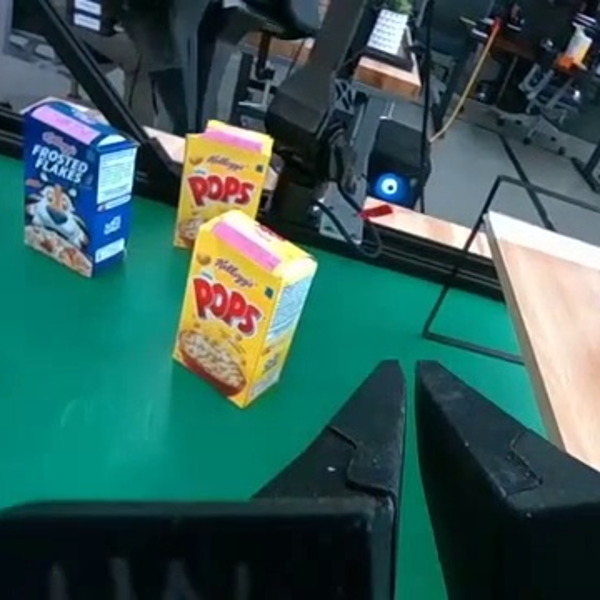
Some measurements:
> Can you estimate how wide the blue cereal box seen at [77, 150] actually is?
~85mm
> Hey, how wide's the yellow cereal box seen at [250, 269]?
~79mm
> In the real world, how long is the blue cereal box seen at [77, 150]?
~133mm
